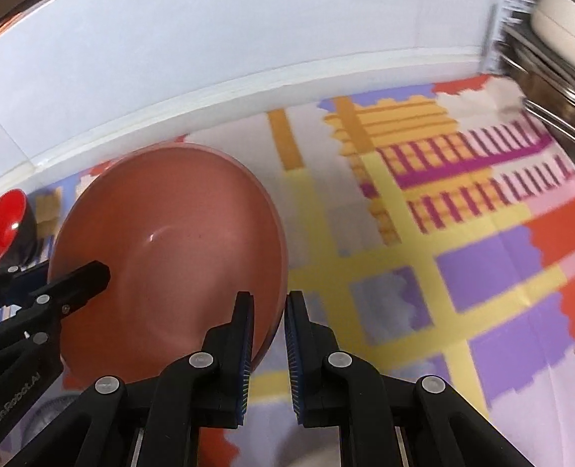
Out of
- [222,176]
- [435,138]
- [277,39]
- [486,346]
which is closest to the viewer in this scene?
[222,176]

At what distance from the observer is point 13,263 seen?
9.99 inches

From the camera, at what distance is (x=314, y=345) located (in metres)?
0.09

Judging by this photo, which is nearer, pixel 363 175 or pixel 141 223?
pixel 141 223

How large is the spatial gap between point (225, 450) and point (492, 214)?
32.4 centimetres

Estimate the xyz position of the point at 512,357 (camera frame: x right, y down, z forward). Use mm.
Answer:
(196, 109, 199)

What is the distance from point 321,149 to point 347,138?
3.3cm

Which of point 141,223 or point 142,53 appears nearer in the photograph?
point 141,223

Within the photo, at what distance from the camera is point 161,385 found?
0.215 feet

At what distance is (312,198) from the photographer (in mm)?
297

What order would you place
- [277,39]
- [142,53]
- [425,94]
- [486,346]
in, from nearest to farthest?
[486,346] < [142,53] < [277,39] < [425,94]

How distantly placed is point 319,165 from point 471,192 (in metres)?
0.17

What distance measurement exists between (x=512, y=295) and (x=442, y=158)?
6.53 inches

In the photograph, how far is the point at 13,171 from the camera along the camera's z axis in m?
0.31

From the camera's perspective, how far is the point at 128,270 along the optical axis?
155 mm

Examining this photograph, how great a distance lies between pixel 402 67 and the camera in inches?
13.41

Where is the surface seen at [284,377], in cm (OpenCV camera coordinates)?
(-0.1, 11.1, 22.1)

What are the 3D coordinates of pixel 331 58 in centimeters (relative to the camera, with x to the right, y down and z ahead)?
(5.7, -20.9, 32.8)

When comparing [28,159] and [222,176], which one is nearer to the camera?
[222,176]

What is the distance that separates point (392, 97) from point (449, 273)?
232mm

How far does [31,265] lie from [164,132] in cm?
24.4

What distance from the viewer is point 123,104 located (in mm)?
305

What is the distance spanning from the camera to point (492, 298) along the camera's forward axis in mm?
228
